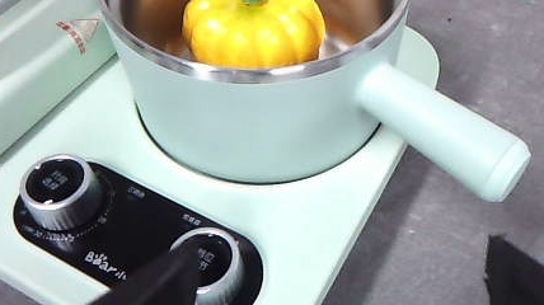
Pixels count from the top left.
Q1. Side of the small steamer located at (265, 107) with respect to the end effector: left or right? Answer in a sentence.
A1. To grasp the small steamer located at (265, 107), the jaws have to slide left.

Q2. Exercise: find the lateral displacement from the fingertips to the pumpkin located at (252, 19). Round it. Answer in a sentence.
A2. The lateral shift required before the jaws line up with the pumpkin located at (252, 19) is 5 centimeters to the left.

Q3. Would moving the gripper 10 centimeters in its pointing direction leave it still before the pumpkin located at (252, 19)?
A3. yes

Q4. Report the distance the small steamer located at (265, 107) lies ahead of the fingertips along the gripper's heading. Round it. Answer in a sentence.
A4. The along-axis distance from the fingertips to the small steamer located at (265, 107) works out to 14 centimeters.

